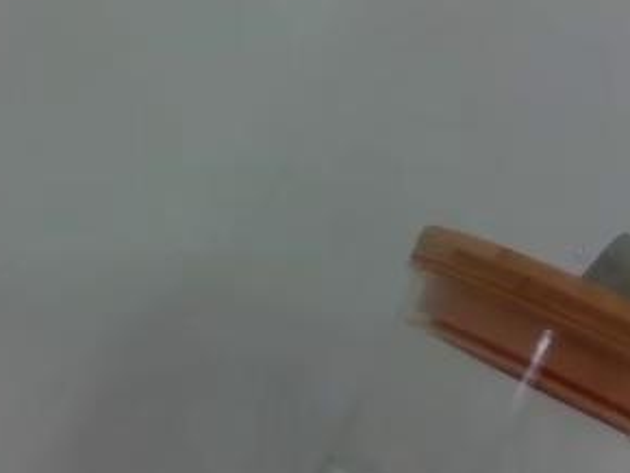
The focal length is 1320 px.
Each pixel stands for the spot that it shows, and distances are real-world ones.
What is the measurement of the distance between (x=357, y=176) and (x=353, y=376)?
0.090 m

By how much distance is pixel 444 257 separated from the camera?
1.445 feet

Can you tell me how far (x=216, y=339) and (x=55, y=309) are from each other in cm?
7.4

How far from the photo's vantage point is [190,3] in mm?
522

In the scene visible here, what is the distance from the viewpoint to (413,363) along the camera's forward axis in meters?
0.448

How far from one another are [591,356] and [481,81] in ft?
0.725

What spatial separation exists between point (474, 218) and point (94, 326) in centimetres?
18.4

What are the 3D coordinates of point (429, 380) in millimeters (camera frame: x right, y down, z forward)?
(37, 47, 438)

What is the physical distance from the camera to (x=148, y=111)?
0.522m

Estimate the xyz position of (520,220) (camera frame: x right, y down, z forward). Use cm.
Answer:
(9.3, -0.8, 62.1)

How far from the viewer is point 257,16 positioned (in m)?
0.538

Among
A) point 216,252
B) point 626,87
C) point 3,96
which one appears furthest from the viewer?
point 626,87

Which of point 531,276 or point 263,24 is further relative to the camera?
point 263,24

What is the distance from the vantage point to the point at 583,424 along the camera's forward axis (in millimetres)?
409

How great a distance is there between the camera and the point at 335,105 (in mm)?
564

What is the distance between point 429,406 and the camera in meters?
0.435

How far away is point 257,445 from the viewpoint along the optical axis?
58.0 cm

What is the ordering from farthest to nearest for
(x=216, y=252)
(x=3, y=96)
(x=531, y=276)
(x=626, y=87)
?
1. (x=626, y=87)
2. (x=216, y=252)
3. (x=3, y=96)
4. (x=531, y=276)

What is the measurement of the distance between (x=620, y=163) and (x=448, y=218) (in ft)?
0.313

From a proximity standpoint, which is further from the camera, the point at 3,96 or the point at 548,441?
the point at 3,96

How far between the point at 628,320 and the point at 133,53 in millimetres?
221

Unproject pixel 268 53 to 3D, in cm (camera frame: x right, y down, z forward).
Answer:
(-1.9, -7.6, 54.3)

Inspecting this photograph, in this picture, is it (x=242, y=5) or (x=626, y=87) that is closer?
(x=242, y=5)
